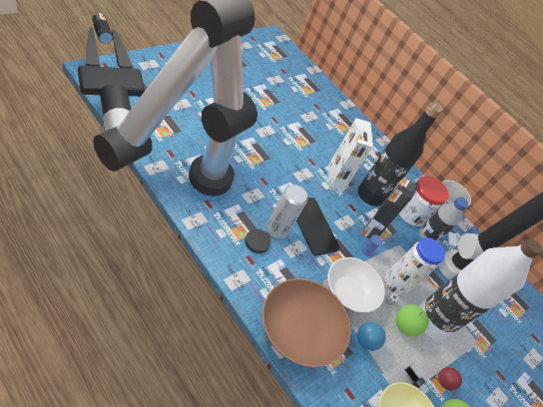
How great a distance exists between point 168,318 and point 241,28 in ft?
3.768

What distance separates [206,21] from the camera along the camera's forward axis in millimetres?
814

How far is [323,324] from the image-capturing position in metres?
0.953

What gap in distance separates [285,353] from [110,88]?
63.6 centimetres

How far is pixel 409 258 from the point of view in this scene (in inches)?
38.85

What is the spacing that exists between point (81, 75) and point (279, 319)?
647 mm

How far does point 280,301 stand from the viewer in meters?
0.948

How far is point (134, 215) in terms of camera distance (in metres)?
1.894

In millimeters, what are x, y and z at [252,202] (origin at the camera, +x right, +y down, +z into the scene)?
(-45, -3, 1101)

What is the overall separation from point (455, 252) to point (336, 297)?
0.372m

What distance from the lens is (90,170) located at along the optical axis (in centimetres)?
196.5

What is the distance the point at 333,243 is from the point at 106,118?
22.01 inches

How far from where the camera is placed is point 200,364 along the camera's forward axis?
5.284ft

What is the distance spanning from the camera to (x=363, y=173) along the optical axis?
1.279 metres

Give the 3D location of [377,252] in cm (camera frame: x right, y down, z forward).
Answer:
(25.1, 11.7, 112.2)

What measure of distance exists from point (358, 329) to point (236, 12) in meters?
0.635

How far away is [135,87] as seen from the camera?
1019 mm

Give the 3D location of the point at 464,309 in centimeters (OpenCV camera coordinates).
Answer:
(37.4, 20.7, 92.2)
